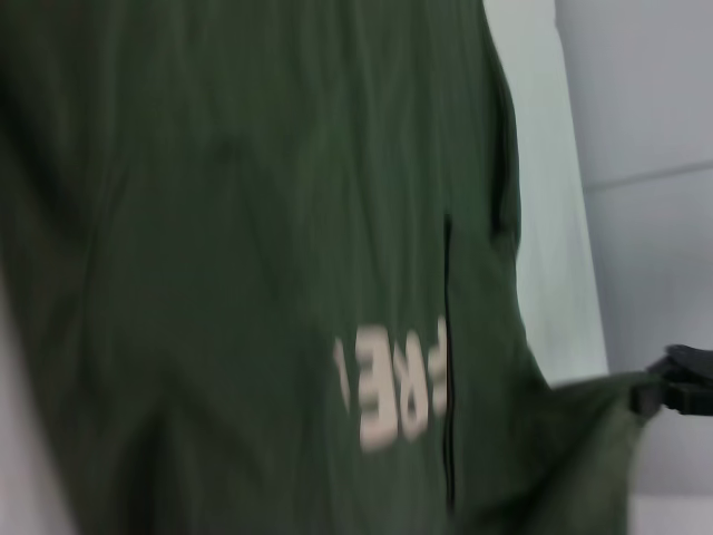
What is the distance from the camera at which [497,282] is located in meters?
0.49

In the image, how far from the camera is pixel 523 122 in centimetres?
66.2

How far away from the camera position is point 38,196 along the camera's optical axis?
0.639ft

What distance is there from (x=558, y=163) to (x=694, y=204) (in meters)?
0.18

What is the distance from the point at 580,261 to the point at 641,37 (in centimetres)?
28.8

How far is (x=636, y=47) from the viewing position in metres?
0.83

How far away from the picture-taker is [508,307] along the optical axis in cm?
50.5

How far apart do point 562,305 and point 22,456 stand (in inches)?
23.12

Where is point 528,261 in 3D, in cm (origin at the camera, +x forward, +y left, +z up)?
(61.5, -16.2, 0.9)

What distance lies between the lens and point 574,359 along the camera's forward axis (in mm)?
698

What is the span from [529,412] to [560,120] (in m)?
0.42

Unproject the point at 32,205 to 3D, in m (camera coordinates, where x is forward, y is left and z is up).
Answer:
(0.194, 0.090, 0.019)

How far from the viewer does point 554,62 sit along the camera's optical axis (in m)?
0.80

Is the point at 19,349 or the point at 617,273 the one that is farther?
the point at 617,273

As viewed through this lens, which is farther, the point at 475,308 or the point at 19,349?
the point at 475,308

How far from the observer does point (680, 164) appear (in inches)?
32.06

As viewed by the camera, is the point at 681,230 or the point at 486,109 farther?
the point at 681,230

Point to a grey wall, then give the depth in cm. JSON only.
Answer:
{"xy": [646, 100], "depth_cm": 83.0}
